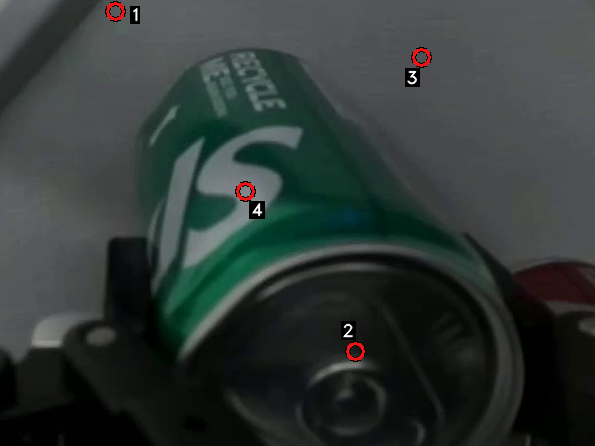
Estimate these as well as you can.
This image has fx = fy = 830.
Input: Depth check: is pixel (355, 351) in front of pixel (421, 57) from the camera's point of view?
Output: yep
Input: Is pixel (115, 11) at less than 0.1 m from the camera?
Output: nope
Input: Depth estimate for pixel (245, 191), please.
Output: I'd estimate 0.145 m.
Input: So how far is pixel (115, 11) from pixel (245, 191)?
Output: That's roughly 0.091 m.
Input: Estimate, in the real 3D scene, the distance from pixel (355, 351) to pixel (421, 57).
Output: Looks like 0.121 m.
